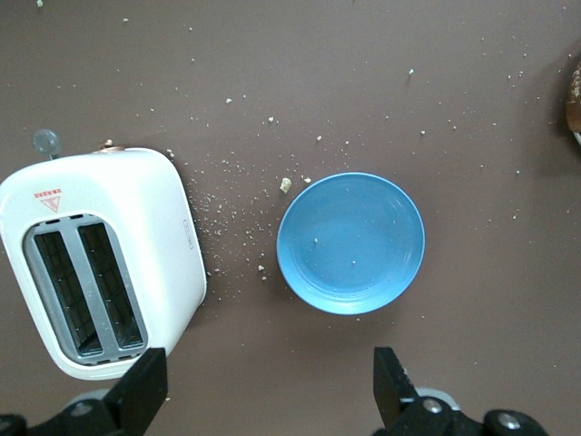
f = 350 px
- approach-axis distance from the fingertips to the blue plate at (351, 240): 12.7in
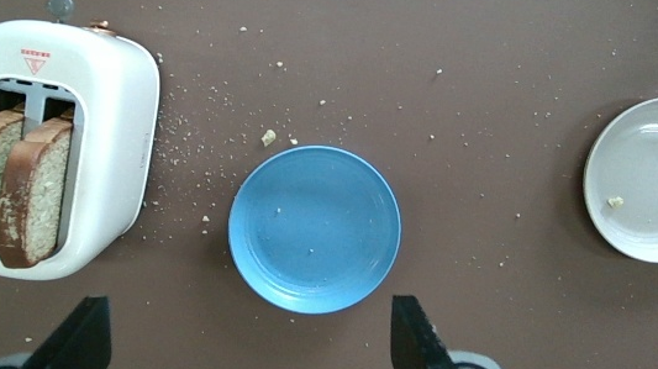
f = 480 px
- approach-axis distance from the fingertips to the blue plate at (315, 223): 15.5in
